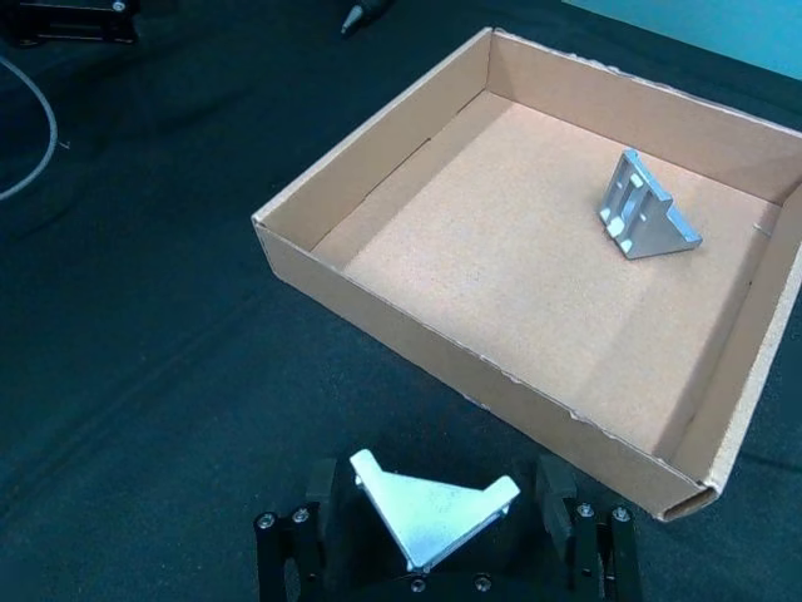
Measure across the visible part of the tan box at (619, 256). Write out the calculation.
Actual span: about 20.3 cm
Endpoints: (384, 107), (774, 354)
Span in pixels = sqrt((774 - 384)^2 + (354 - 107)^2) = 462 px
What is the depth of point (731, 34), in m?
0.365
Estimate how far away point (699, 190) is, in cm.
27.7
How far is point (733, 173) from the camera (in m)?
0.273
